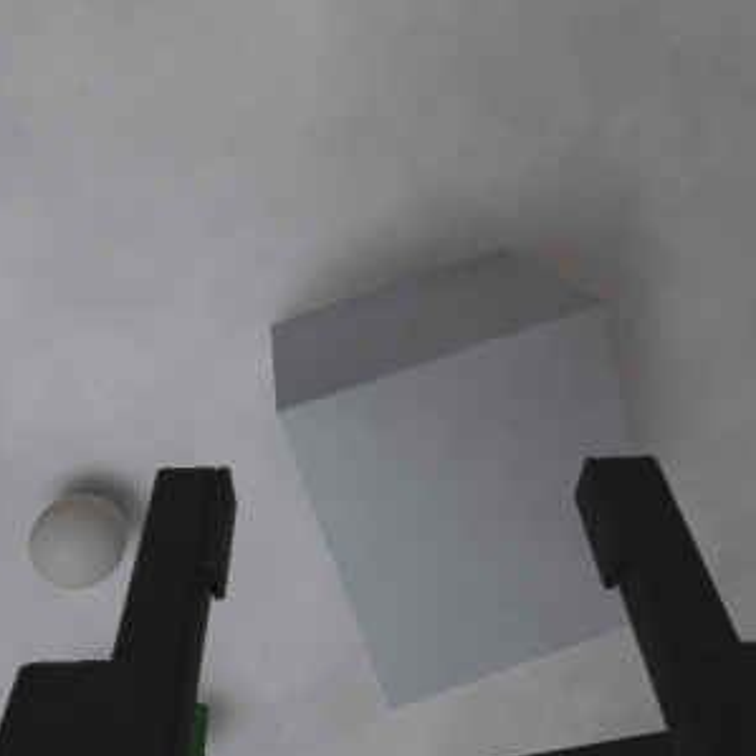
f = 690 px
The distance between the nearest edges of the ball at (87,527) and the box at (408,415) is 89 millimeters.
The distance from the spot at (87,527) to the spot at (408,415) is 153 millimeters.
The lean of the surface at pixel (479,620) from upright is 90°.
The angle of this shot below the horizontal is 66°.
